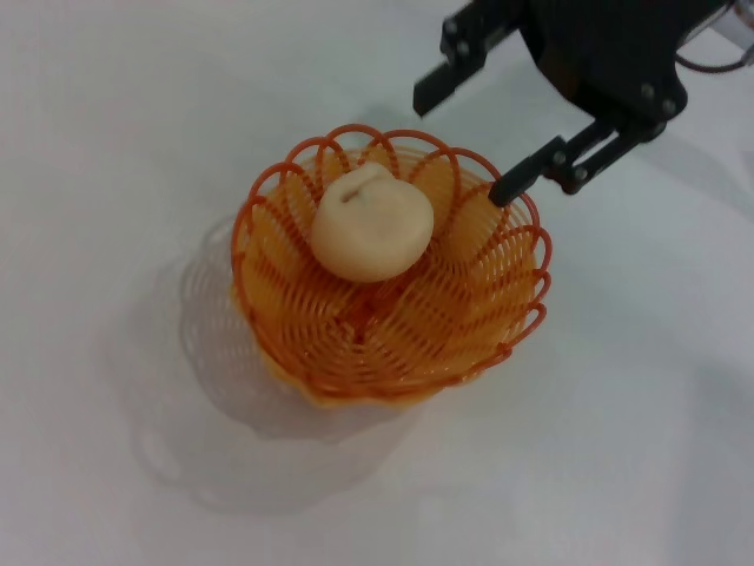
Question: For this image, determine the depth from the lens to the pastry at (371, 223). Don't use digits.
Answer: Three hundred thirteen millimetres

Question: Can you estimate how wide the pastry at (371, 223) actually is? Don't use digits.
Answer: Fifty-two millimetres

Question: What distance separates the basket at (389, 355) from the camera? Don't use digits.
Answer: Three hundred four millimetres

